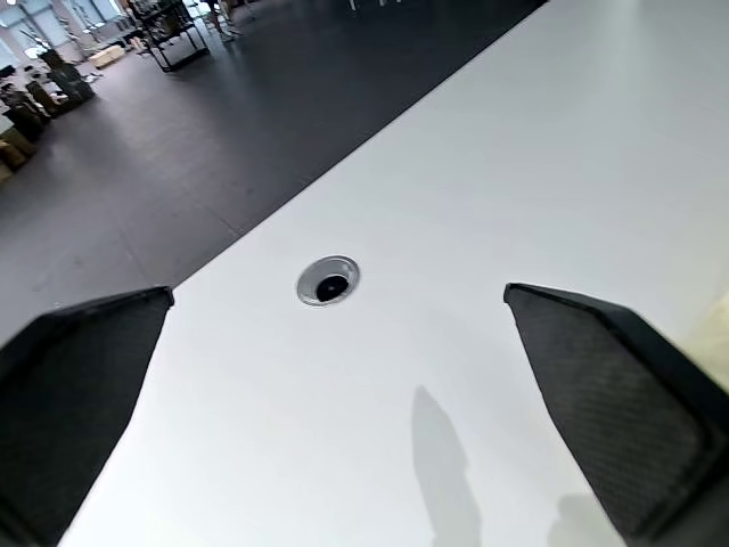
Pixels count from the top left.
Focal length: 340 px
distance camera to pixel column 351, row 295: 30 centimeters
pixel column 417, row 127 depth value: 47 centimeters
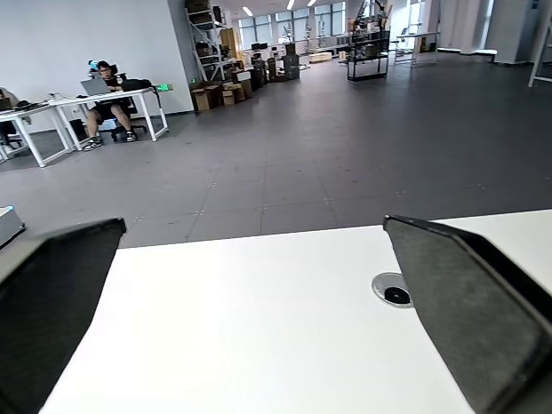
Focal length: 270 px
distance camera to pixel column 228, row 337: 33 centimeters
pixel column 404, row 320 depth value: 32 centimeters
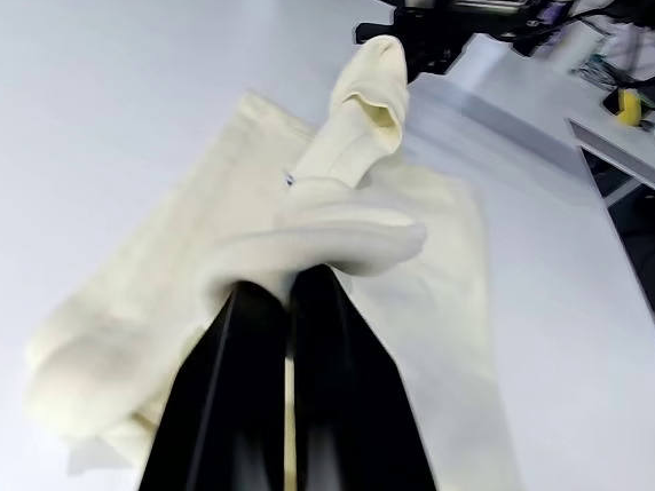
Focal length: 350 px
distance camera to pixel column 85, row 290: 17 centimeters
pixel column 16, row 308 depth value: 16 centimeters
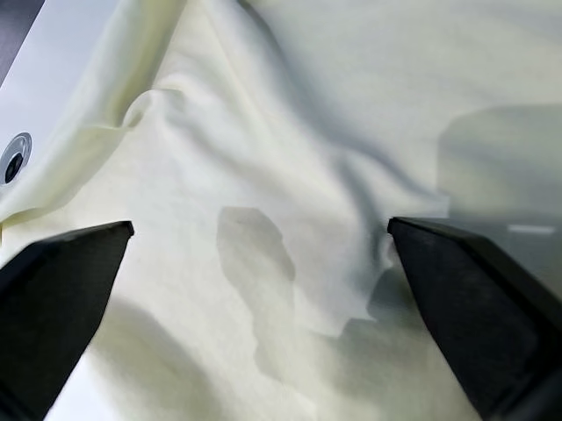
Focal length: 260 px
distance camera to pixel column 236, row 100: 15 centimeters
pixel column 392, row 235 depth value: 10 centimeters
